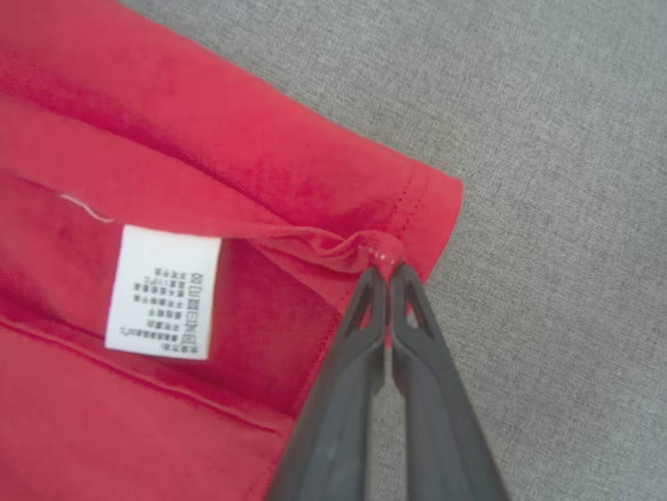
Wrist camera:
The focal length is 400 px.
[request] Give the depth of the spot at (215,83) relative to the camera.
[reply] 4.9 inches
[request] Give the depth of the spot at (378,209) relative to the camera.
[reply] 4.8 inches
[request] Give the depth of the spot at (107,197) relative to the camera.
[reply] 4.8 inches
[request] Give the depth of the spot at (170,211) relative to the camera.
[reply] 4.6 inches
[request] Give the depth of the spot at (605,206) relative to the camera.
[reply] 5.3 inches
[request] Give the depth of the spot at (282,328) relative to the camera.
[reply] 5.2 inches
